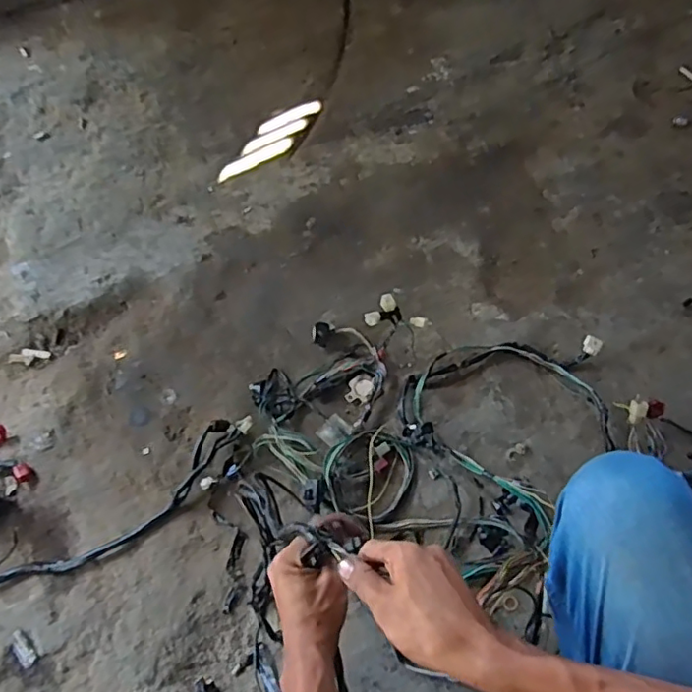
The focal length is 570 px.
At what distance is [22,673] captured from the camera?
0.792 meters

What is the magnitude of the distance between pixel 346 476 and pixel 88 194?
2.590 feet

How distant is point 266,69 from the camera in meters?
1.357

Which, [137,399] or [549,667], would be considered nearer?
[549,667]

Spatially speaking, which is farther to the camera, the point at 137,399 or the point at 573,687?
the point at 137,399

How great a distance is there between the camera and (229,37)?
141.7 centimetres

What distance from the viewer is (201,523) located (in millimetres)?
860

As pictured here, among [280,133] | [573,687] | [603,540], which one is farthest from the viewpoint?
[280,133]

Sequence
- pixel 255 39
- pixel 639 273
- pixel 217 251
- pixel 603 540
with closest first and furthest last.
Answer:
pixel 603 540 < pixel 639 273 < pixel 217 251 < pixel 255 39

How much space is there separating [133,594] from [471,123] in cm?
105.2

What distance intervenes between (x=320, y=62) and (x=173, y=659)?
46.90 inches

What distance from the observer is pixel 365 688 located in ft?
2.239

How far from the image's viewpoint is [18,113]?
4.559ft

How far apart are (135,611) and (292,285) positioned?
0.570m

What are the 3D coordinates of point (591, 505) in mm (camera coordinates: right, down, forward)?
(184, 120, 397)

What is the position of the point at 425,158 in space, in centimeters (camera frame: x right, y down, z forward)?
(16.3, -36.3, 116.3)

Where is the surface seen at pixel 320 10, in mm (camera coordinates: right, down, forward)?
(-43, -757, 1424)

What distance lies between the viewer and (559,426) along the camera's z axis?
2.709ft

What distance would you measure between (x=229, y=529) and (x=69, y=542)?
245 mm

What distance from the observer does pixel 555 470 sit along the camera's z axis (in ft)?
2.575

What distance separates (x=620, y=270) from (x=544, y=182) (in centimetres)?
25.1

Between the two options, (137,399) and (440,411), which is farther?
(137,399)

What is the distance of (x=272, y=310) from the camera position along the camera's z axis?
3.370ft
